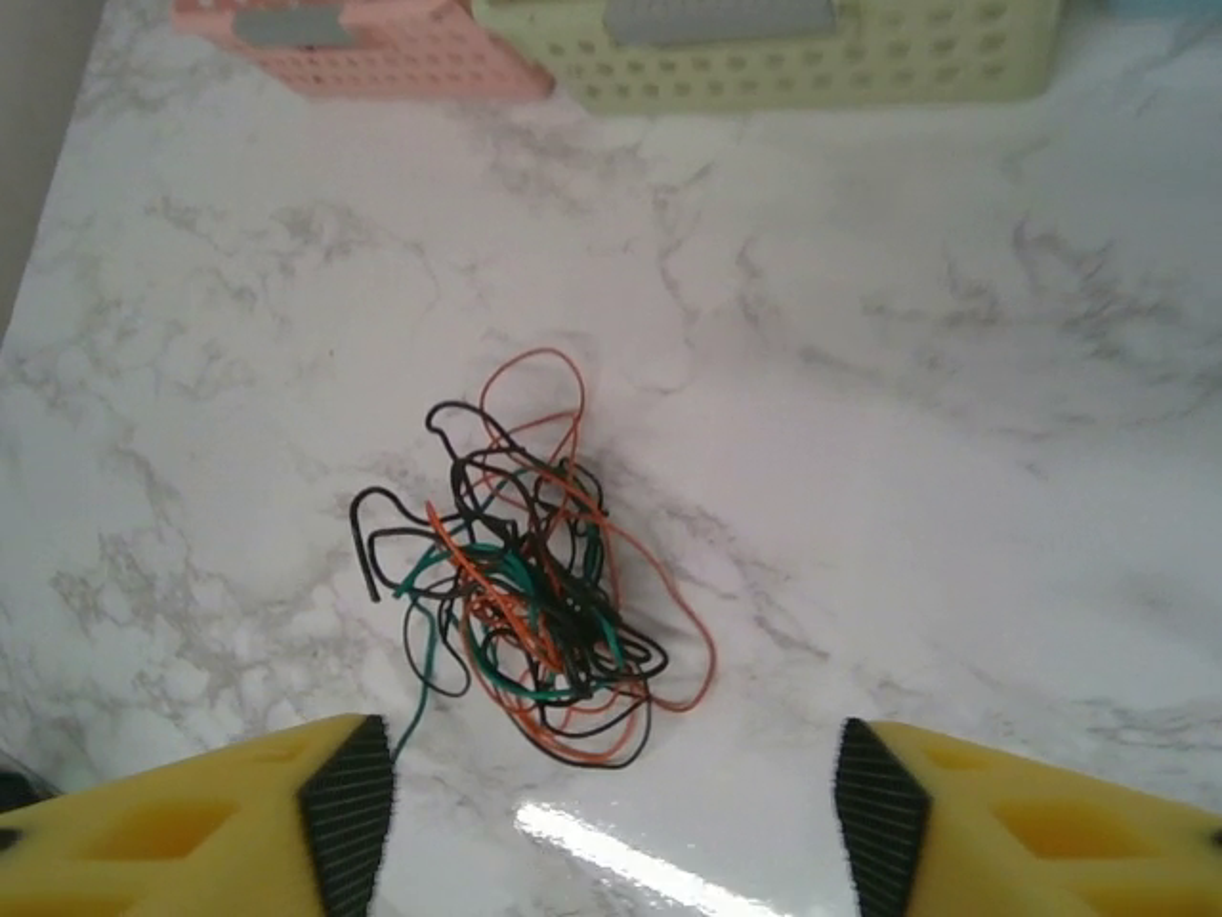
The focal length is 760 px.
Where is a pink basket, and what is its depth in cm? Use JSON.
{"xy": [401, 48], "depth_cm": 35.3}
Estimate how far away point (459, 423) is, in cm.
36.3
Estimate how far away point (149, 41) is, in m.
0.563
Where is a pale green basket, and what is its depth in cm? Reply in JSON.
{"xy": [892, 52], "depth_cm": 25.6}
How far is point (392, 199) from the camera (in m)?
0.412
